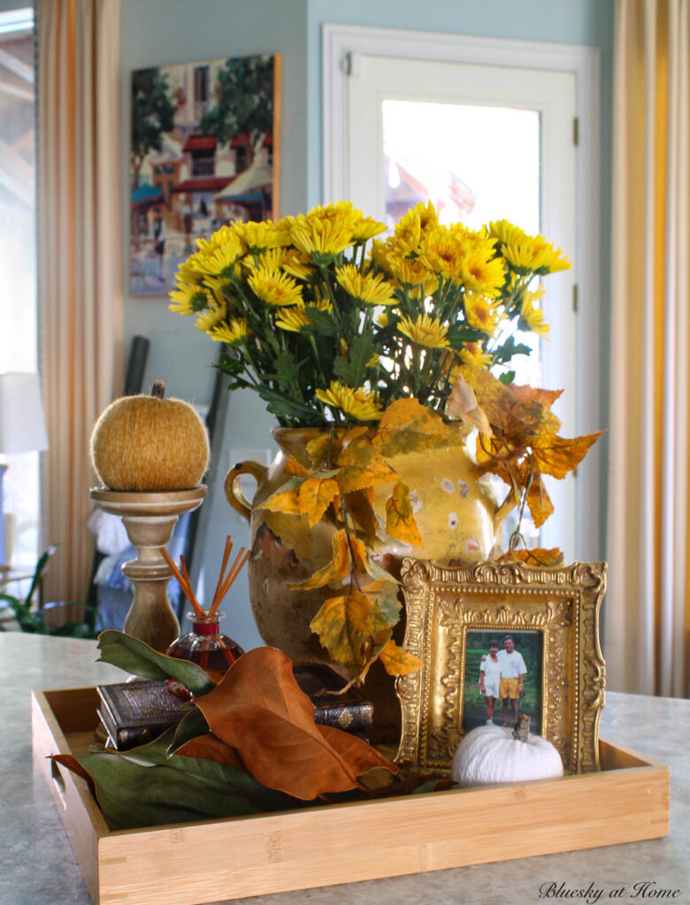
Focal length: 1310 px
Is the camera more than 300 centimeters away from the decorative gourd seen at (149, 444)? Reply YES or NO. NO.
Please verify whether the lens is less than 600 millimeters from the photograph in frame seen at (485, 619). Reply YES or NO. NO.
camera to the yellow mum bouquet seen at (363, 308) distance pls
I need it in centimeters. 123.3 centimeters.
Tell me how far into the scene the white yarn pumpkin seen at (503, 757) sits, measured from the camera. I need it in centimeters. 112.2 centimeters.
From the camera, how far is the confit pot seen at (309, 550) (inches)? 50.5 inches.
